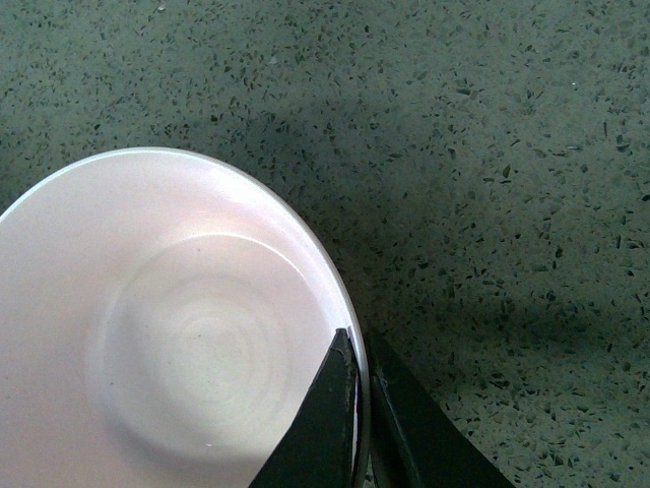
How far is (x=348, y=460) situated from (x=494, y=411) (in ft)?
0.25

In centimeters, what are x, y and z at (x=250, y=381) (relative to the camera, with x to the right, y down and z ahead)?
(-2.5, 4.4, 13.3)

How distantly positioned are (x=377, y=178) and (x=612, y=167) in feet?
0.24

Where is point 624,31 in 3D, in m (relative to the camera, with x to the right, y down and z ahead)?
(0.097, -0.071, 0.130)

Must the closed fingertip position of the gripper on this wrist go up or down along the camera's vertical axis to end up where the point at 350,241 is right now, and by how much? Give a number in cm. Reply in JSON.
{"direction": "up", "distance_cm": 2.5}

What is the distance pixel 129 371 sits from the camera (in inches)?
5.54

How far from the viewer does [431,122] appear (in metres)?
0.14

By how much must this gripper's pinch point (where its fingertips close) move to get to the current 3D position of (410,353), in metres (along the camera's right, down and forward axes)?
(0.019, 0.010, 0.027)

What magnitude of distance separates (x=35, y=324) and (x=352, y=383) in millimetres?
109

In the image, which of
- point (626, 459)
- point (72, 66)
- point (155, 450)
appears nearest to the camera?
point (626, 459)

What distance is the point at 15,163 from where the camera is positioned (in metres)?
0.17

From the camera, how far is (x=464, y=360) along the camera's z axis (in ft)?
0.41

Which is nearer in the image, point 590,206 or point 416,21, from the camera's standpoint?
point 590,206

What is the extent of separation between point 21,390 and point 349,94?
0.15 metres

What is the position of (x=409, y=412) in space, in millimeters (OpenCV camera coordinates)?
(15, 29, 71)

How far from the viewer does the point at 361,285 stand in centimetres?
13.4

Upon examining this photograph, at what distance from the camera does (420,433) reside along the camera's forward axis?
0.07 metres

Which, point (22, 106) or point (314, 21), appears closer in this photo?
point (314, 21)

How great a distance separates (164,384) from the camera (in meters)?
0.14

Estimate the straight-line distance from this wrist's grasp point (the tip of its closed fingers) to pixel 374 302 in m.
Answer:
0.03

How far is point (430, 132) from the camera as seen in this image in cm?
13.8

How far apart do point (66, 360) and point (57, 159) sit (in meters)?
0.09

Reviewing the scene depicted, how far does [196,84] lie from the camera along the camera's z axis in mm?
162

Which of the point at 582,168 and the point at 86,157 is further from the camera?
the point at 86,157

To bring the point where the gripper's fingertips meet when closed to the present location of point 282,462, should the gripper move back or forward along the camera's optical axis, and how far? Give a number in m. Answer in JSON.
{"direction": "back", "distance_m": 0.040}

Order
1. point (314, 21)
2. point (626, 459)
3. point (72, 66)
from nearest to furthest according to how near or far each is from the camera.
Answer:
1. point (626, 459)
2. point (314, 21)
3. point (72, 66)

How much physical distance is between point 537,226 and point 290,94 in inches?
3.87
